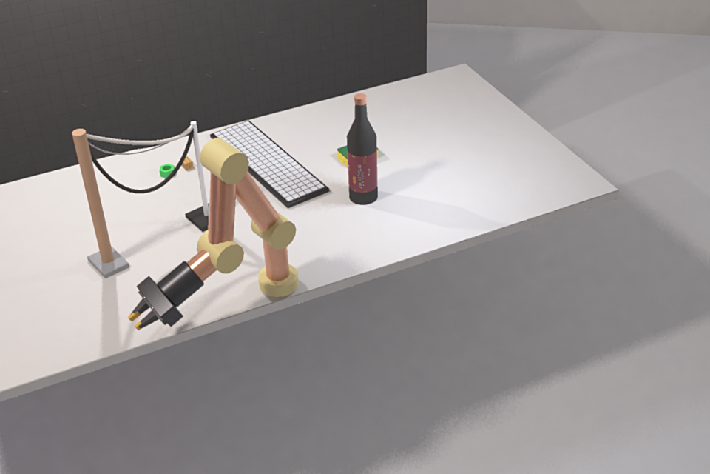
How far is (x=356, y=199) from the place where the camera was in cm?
265.0

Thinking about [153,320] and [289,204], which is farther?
[289,204]

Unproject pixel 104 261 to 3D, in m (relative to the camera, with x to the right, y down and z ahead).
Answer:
(-0.606, 0.058, 2.466)

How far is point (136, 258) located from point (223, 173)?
53.7 centimetres

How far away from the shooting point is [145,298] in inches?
85.31

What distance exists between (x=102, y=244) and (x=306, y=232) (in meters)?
0.50

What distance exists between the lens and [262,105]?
333.6cm

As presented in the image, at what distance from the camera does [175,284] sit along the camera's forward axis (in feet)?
7.03

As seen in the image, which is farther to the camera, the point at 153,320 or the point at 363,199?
the point at 363,199

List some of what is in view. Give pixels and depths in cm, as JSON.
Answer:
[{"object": "keyboard", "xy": [273, 165], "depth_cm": 278.5}]

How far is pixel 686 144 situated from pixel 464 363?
1528 millimetres

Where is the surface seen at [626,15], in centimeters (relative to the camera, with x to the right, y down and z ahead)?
(126.1, -102.8, 473.1)

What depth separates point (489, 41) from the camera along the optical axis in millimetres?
4740

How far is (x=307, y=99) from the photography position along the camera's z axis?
3.40 meters

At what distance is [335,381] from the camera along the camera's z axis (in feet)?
9.95

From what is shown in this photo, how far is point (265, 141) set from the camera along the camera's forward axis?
2883mm

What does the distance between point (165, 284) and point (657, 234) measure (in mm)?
2023

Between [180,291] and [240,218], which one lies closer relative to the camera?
[180,291]
